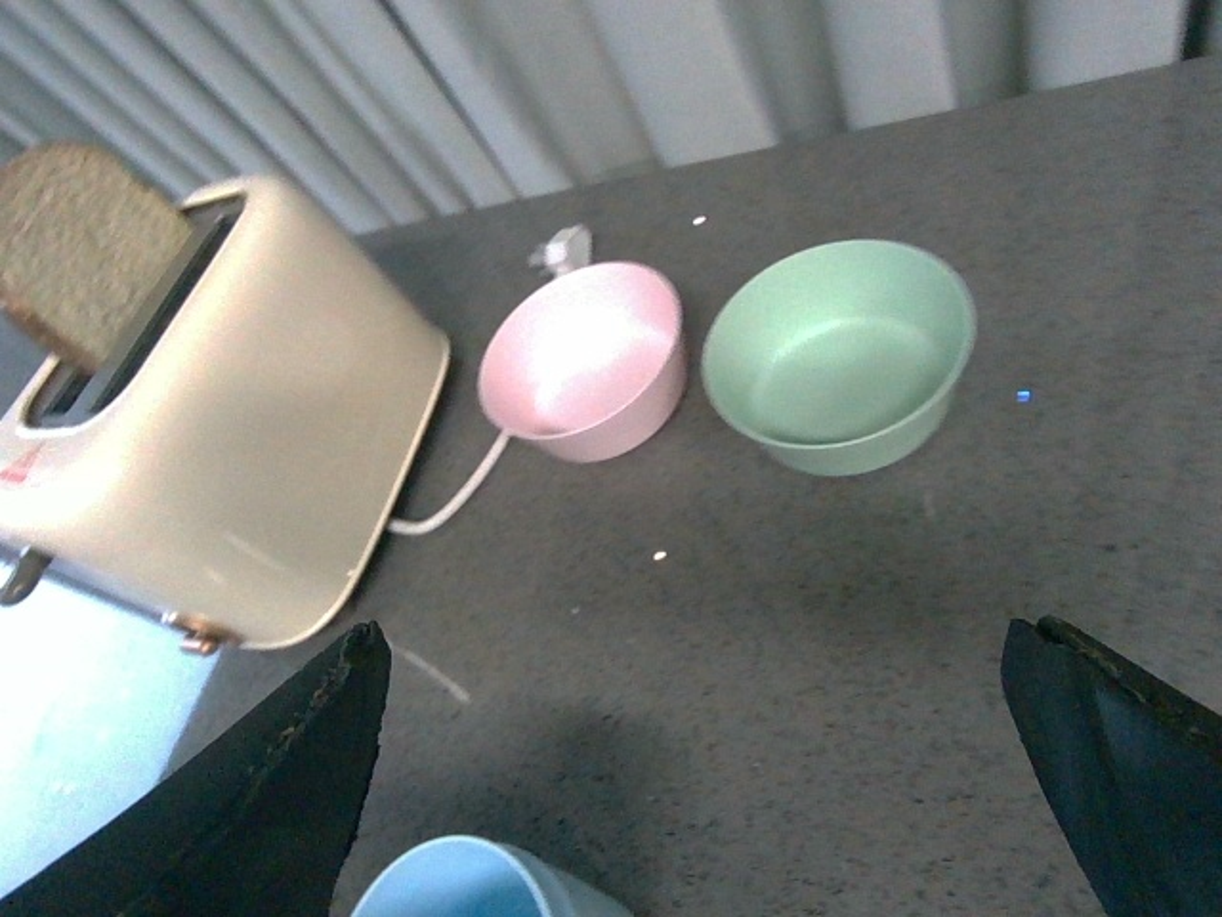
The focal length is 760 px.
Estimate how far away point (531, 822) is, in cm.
32.8
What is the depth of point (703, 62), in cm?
47.0
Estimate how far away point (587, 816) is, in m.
0.319
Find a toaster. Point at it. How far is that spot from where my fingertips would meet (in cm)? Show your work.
Where the fingertips would meet: at (671, 638), depth: about 10.0 cm
Toaster: at (210, 478), depth: about 35.1 cm
Ahead = object depth - fingertip depth = 35.1 - 10.0 = 25.1 cm
Right of the fingertips: about -19.4 cm
Down from the fingertips: about -1.7 cm
Straight-line distance = sqrt(ahead^2 + right^2 + down^2) = sqrt(25.1^2 + (-19.4)^2 + (-1.7)^2) = 31.8 cm
